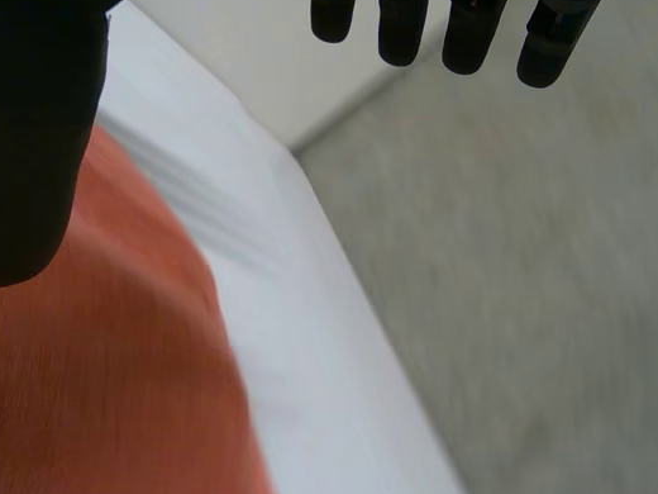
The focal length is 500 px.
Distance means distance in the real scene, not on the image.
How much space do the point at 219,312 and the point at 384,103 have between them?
0.615 meters

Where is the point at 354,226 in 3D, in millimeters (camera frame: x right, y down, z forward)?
(41, -33, 800)

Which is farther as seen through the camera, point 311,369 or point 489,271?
point 489,271

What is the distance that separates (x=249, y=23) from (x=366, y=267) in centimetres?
39.5

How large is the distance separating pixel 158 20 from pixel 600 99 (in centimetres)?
59.7

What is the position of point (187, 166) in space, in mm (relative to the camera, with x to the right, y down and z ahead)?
(-129, -74, 451)

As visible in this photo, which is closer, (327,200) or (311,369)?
(311,369)

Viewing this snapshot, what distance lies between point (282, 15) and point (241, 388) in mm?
586

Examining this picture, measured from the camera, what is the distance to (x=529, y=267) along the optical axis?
64.1 centimetres

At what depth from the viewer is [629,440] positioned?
528 mm

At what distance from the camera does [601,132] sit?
0.654 m

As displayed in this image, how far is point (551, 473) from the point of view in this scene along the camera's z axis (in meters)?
0.551

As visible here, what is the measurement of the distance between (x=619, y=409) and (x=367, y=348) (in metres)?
0.274

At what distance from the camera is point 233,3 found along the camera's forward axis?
2.211ft

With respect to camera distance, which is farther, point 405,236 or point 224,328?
point 405,236

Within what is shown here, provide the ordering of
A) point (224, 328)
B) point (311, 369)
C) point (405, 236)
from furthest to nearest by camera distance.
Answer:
point (405, 236)
point (311, 369)
point (224, 328)

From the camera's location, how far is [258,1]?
2.253 feet

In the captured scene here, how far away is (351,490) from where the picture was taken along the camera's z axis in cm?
35.6

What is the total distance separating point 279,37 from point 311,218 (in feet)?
0.906

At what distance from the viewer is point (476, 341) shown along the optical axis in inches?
25.24

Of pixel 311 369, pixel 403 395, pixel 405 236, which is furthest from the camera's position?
pixel 405 236

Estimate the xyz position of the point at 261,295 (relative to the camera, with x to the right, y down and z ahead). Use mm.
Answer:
(-58, 41, 424)

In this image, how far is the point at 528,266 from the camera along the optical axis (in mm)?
642
